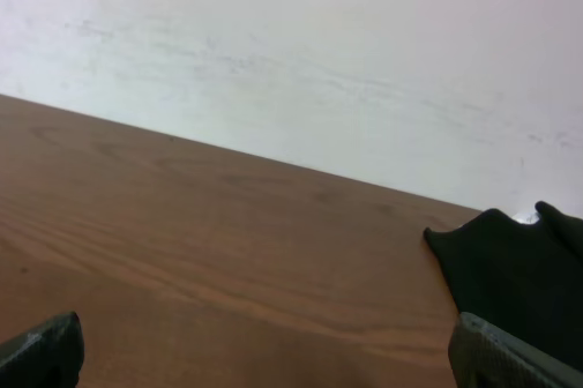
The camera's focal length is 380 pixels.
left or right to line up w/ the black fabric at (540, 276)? right
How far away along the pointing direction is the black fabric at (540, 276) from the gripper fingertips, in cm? 25.1 centimetres
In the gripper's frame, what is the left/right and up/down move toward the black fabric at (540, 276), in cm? right: 28.5 centimetres, down: 15.5 centimetres
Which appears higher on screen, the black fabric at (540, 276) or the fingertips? the black fabric at (540, 276)
